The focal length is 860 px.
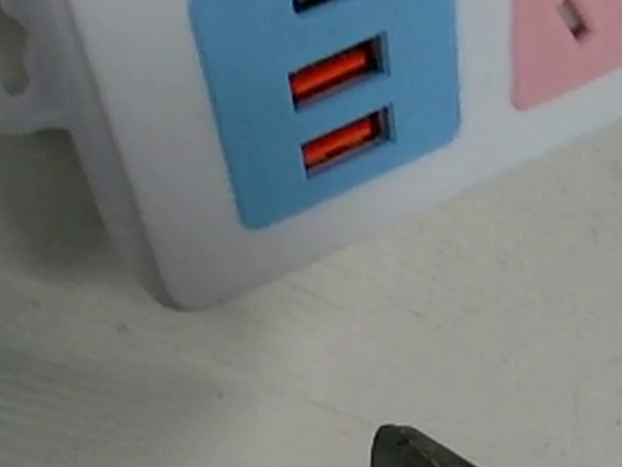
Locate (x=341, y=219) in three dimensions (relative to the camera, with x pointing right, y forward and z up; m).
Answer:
(0.004, 0.123, 0.002)

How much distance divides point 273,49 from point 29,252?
57mm

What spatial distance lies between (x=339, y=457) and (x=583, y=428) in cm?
7.9

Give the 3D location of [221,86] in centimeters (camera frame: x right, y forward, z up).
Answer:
(-1.1, 10.4, 1.7)

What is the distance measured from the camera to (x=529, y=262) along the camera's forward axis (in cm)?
19.7

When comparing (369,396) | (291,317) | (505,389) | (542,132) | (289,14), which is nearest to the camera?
(289,14)

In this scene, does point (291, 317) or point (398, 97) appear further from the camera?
point (291, 317)

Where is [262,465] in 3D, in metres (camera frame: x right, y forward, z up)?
(-0.011, 0.190, -0.052)

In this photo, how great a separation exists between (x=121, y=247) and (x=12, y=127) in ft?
0.081

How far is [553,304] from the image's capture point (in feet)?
0.682

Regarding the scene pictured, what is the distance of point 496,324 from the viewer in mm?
202

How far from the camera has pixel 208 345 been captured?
165 mm

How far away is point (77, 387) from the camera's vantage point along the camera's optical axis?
0.506ft

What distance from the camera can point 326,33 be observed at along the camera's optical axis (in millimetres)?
107

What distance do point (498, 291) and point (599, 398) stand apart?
0.063 meters

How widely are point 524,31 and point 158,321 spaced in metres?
0.077

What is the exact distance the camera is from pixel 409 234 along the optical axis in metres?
0.176

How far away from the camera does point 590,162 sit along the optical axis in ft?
0.623

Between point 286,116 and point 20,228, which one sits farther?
point 20,228

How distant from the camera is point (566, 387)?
8.97 inches

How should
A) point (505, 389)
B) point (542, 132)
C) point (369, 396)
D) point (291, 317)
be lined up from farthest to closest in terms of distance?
point (505, 389) → point (369, 396) → point (291, 317) → point (542, 132)

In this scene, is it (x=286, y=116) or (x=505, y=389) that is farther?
(x=505, y=389)
